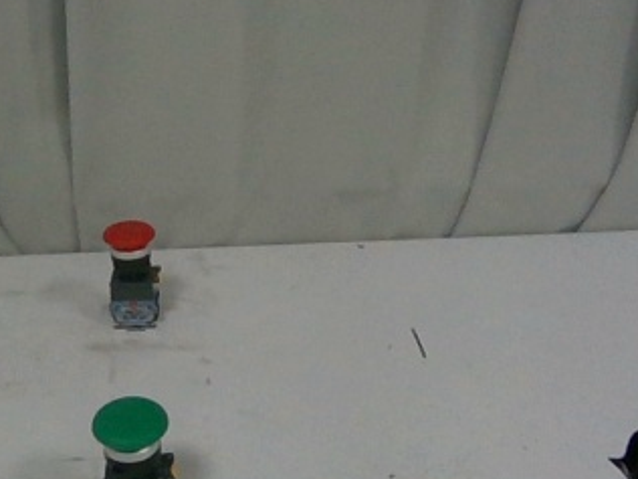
I'd like the distance from the camera to the spot at (39,100). I need it in m. Answer: 0.604 m
What depth would a depth sensor at the camera report for the spot at (507,134), in m? Answer: 0.687 m
How much distance separates the camera from the spot at (225,475), in m? Answer: 0.462 m
Could you tell me how far apart the spot at (507,134) and the spot at (225,475) really are, in m? Answer: 0.377 m
What's the z-distance of the spot at (322,27) from the camera, in m? Answer: 0.615 m
does the spot at (529,358) exceed 0.3 m in distance from the camera
(Y/N) Answer: Y
Depth estimate for the spot at (412,160), please. I need it in m. Answer: 0.691 m
Roughly how far is the spot at (412,160) from the spot at (39,100) in the actual scene, in m? Answer: 0.306 m
